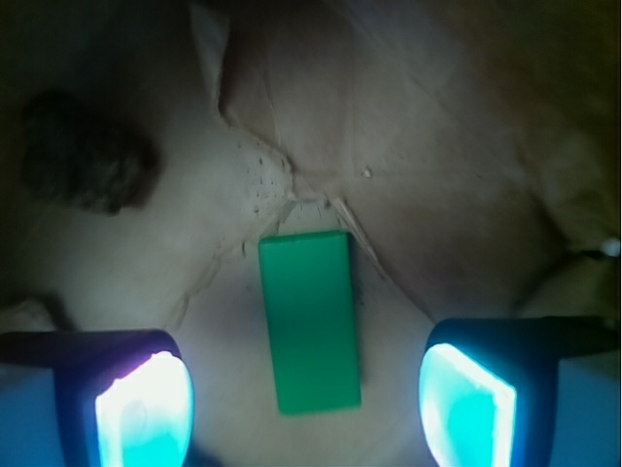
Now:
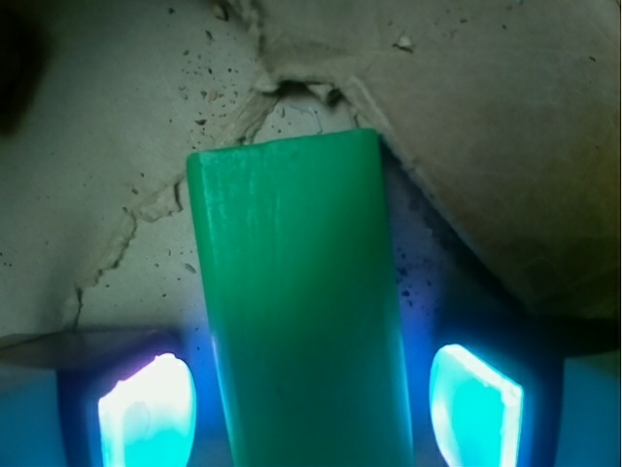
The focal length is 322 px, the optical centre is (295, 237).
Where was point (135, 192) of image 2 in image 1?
[219, 247]
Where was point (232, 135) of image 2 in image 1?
[274, 220]
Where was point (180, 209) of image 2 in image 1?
[244, 257]
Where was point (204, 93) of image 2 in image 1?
[258, 195]
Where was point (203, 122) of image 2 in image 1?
[257, 211]
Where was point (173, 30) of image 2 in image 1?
[240, 157]
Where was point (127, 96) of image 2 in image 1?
[215, 194]
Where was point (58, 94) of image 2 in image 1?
[171, 189]
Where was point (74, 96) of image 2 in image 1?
[182, 191]
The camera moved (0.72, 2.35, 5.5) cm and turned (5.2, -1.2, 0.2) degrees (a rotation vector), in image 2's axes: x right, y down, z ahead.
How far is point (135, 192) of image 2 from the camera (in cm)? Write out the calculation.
Match in image 1: (219, 247)
Lens distortion: small
With the camera's turn undone = (219, 247) rotated by (-5.2, 1.2, -0.2) degrees = (226, 277)
Parallax in x = 226 − 135 = 91 px
Pixels from centre = 226 − 295 = -69 px
Depth = (focal length × move right − pixels from centre × move ahead) / parallax = (322 × 0.72 − (-69) × 5.5) / 91 = (231.84 − (-379.5)) / 91 = 611.34 / 91 = 6.7 cm
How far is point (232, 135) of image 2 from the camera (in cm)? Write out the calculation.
Match in image 1: (274, 220)
Lens distortion: small
With the camera's turn undone = (274, 220) rotated by (-5.2, 1.2, -0.2) degrees = (281, 249)
Parallax in y = 249 − 135 = 114 px
Pixels from centre = 249 − 237 = 12 px
Depth = (focal length × move down − pixels from centre × move ahead) / parallax = (322 × 2.35 − 12 × 5.5) / 114 = (756.7 − 66) / 114 = 690.7 / 114 = 6.1 cm
